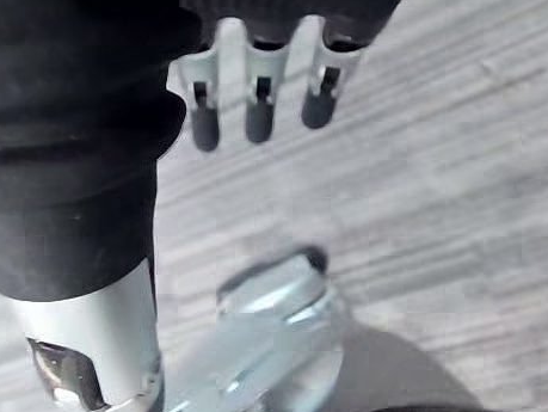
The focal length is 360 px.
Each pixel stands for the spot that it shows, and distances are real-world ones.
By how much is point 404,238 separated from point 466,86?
24.0 centimetres

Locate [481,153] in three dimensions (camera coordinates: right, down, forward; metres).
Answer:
(0.300, -0.078, 0.548)

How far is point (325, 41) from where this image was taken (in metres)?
0.141

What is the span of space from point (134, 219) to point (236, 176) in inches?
21.99

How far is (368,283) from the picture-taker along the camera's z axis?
0.582 meters

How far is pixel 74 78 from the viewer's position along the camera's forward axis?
4.2 cm

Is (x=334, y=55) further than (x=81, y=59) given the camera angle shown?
Yes

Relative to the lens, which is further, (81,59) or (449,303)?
(449,303)

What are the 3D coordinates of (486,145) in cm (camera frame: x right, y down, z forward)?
(30.6, -8.9, 54.6)

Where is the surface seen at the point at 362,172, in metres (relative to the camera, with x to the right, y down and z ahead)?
(0.138, -0.054, 0.578)

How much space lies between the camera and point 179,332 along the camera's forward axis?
64.2 cm

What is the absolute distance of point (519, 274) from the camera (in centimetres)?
54.8

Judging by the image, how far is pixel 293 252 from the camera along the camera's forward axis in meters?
0.601

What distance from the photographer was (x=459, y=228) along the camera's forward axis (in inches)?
21.96

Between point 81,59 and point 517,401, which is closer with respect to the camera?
point 81,59

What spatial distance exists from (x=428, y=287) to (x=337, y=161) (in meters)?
0.232

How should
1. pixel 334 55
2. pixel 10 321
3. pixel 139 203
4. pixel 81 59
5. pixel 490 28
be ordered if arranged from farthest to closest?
pixel 10 321 → pixel 490 28 → pixel 334 55 → pixel 139 203 → pixel 81 59

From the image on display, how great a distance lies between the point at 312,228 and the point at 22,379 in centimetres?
69.2

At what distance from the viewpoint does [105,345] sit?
0.072 m

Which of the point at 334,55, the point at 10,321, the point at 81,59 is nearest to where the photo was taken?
the point at 81,59

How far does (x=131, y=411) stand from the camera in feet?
0.279

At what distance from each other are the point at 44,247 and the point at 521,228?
62.4cm

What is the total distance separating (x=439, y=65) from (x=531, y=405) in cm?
50.9
